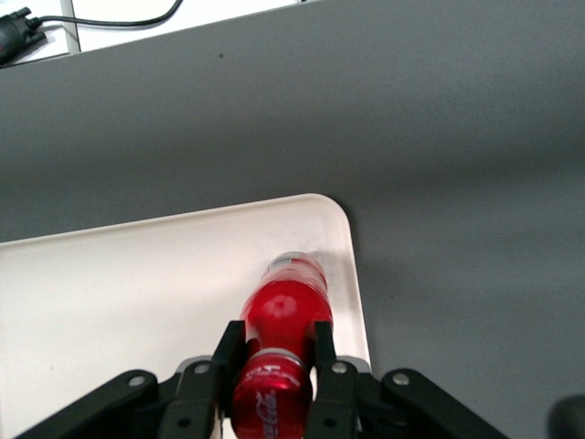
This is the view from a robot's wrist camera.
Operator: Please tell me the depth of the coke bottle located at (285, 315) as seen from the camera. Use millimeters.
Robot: 148 mm.
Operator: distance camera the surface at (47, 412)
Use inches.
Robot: 13.3 in.
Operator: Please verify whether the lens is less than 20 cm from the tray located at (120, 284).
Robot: No.
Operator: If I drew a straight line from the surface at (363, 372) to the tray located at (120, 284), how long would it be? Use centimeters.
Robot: 29.6 cm.
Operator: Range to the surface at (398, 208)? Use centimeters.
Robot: 31.9 cm.
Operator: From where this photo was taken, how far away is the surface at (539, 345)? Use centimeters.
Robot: 30.7 cm.
